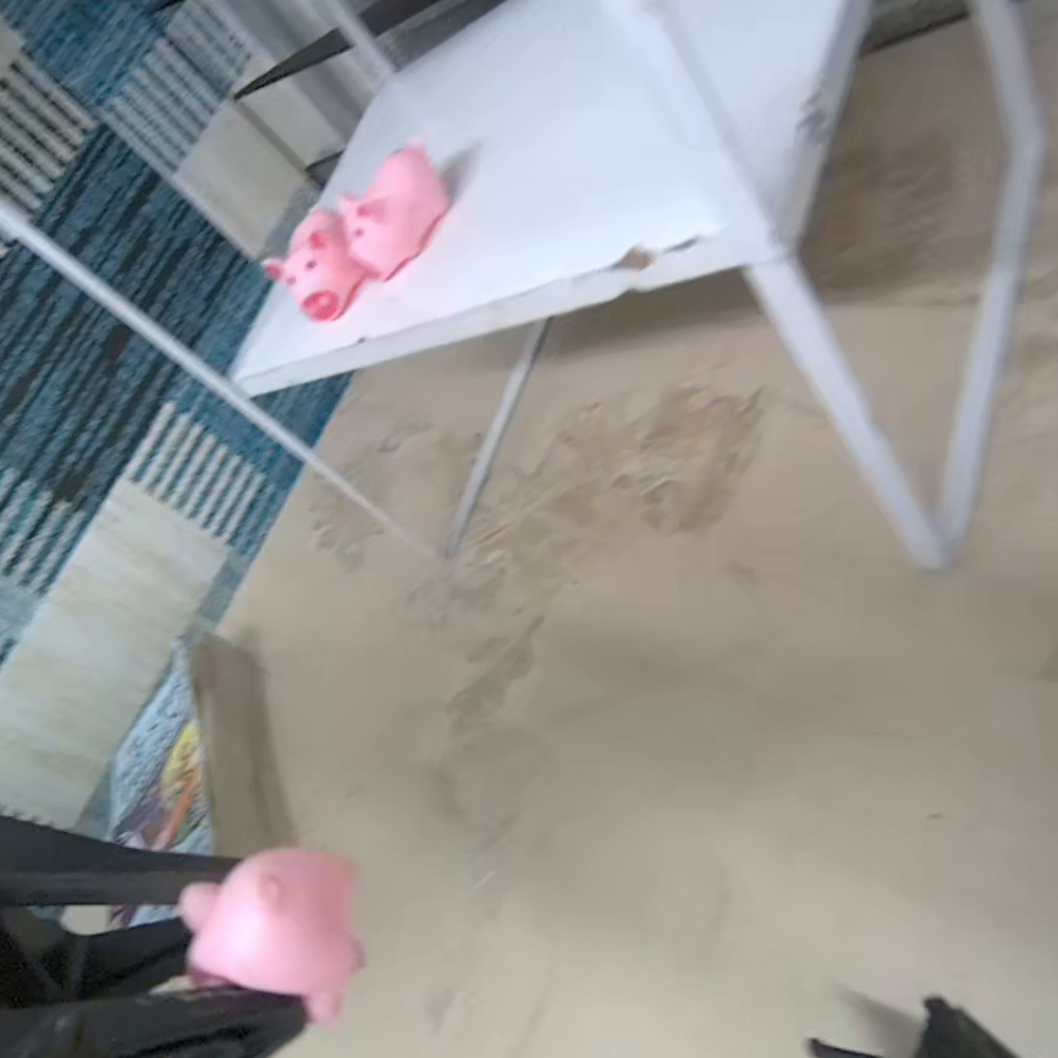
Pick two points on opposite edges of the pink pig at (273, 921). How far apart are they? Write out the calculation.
Real size: about 4.1 cm
Endpoints: (182, 892), (362, 950)
Apparent size = sqrt((362 - 182)^2 + (950 - 892)^2) = 189 px
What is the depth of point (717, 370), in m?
0.431
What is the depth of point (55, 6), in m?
0.606
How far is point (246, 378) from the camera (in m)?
0.391
